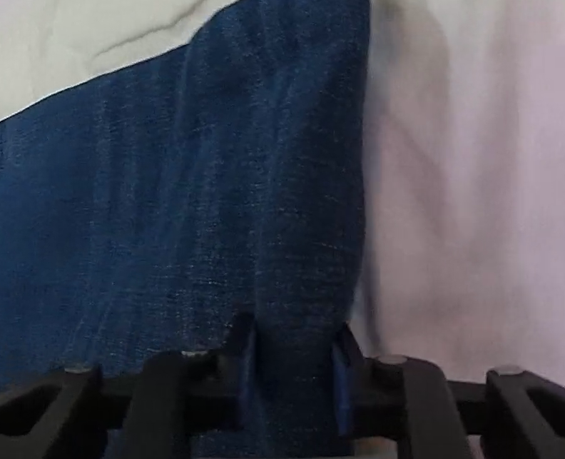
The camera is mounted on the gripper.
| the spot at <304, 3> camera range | 17.3 cm |
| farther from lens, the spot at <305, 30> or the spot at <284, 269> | The spot at <305, 30> |
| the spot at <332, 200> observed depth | 14.7 cm |
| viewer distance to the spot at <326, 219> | 14.4 cm |
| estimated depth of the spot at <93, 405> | 8.4 cm |
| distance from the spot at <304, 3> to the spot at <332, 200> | 7.5 cm |
